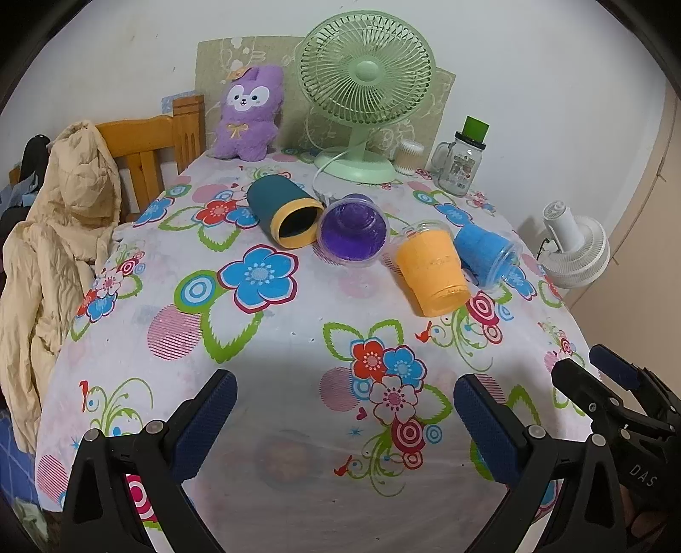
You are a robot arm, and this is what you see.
Q: The green lid @ <475, 129> from point <184, 129>, distance?
A: My estimate is 25.2 inches.
Q: Range to point <518, 196>?
A: It's about 26.4 inches away.
Q: Point to the purple plush toy, then give the depth in inches.
A: <249, 115>, 15.6 inches
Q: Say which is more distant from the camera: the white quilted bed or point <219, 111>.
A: This image doesn't seem to have a white quilted bed in it.
Q: Give me the range from the camera to the orange cup.
A: The camera is 9.4 inches from the orange cup.
